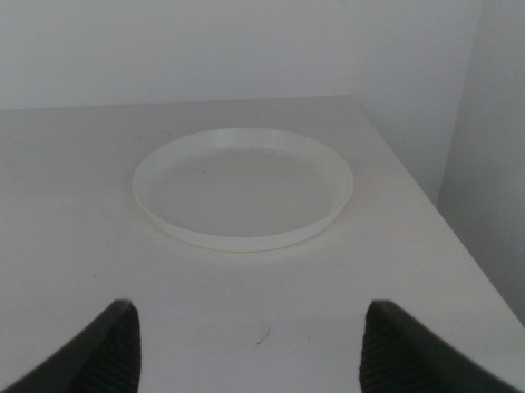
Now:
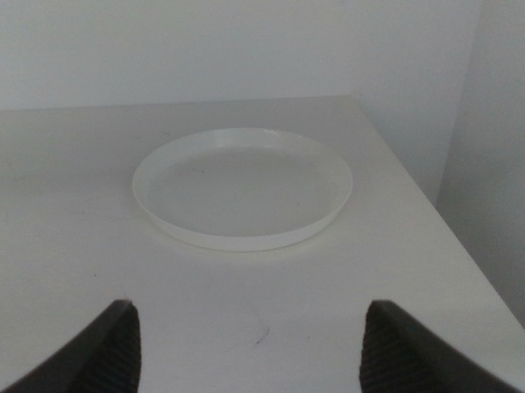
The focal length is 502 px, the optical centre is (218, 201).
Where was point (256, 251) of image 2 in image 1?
[257, 251]
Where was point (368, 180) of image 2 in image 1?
[369, 180]
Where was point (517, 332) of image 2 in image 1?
[519, 332]
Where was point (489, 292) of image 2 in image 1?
[491, 292]
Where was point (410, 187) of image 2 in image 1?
[411, 187]
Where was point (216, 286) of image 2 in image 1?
[217, 286]
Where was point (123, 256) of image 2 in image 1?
[123, 256]
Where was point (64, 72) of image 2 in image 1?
[64, 73]
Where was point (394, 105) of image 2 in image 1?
[394, 104]
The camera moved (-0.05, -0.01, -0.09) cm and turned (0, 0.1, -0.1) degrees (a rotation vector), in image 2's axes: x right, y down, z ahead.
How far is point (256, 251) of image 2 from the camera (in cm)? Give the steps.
Same point in image 1: (257, 251)
Lens distortion: small
With the camera's turn undone = (257, 251) rotated by (0, -0.1, 0.1) degrees = (256, 251)
Parallax in x = 256 - 256 = 0 px, too small to triangulate
Estimated depth: about 37.0 cm
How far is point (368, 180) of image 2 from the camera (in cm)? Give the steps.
Same point in image 1: (369, 180)
Lens distortion: small
With the camera's turn undone = (369, 180) rotated by (0, -0.1, 0.1) degrees = (368, 180)
Parallax in x = 368 - 368 = 0 px, too small to triangulate
Estimated depth: about 45.0 cm
